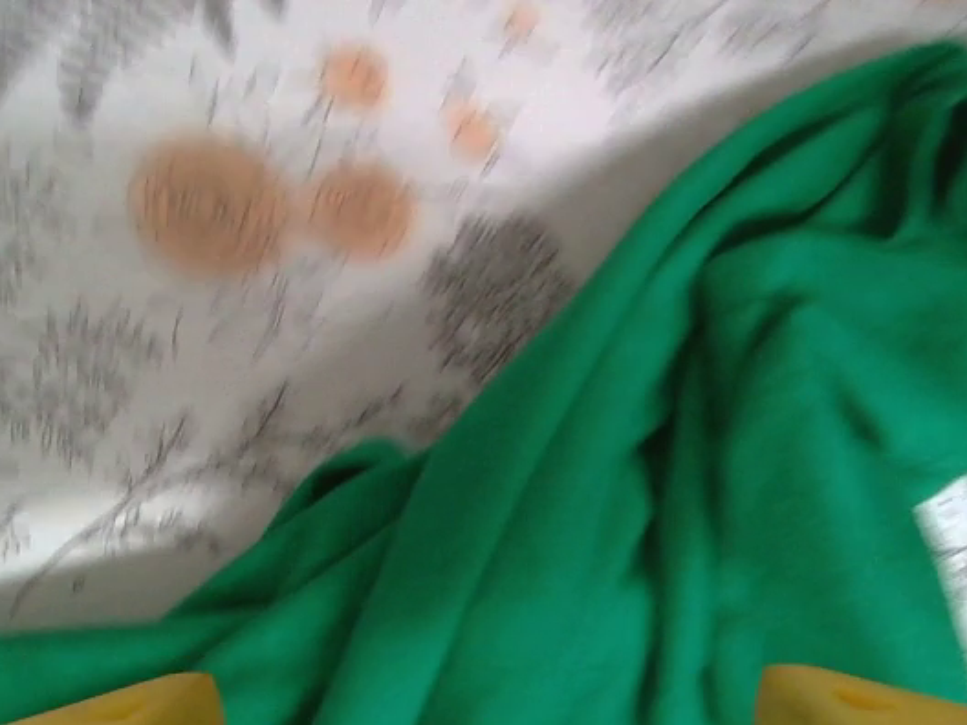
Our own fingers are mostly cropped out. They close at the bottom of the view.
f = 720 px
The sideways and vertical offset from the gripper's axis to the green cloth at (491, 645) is 1mm to the right and 32mm down.
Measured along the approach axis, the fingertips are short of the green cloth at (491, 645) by 46mm.
